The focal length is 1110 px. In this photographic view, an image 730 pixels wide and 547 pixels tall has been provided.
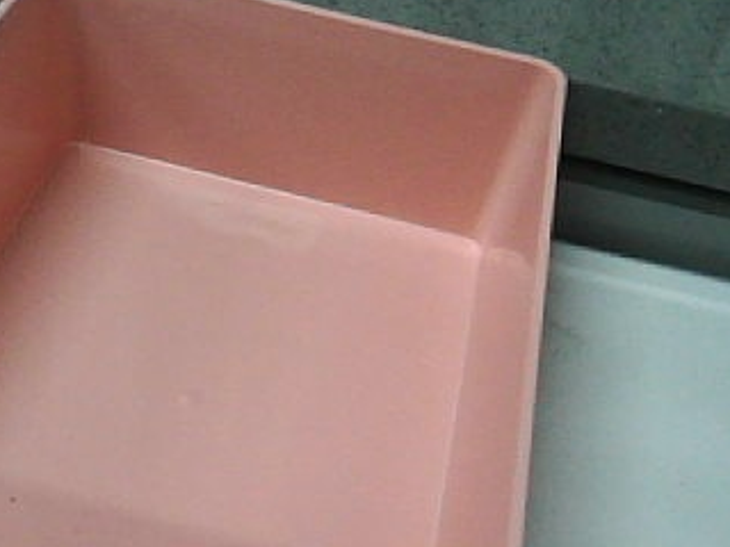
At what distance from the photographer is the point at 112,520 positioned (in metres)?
0.398

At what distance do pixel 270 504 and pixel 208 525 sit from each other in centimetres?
2.6

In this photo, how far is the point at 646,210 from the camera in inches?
21.68

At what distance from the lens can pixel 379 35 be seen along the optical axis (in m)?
0.495

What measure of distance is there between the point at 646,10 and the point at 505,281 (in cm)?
17.9

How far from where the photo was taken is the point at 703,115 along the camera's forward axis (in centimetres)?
50.5

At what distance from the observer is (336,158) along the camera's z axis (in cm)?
54.0

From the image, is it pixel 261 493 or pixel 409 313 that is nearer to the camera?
pixel 261 493

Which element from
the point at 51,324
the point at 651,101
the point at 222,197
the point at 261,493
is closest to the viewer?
the point at 261,493

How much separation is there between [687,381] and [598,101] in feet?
0.430

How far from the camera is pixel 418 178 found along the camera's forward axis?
53.9 cm

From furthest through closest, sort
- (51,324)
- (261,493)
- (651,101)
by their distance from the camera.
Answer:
(651,101) → (51,324) → (261,493)

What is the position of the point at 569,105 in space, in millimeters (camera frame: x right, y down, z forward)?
(90, -74, 512)

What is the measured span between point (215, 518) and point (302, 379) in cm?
8.2

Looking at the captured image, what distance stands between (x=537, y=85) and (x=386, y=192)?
0.296ft

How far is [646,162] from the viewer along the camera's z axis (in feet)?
1.719

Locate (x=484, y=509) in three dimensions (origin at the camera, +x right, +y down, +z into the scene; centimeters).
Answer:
(3.9, 7.7, 36.4)

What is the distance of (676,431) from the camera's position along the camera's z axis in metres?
0.487

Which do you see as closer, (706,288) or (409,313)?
(409,313)

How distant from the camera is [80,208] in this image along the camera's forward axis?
0.521 m

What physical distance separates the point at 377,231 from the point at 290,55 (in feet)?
0.315

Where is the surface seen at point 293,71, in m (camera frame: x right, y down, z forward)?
(-0.033, -0.091, 0.512)

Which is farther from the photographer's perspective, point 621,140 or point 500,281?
point 621,140
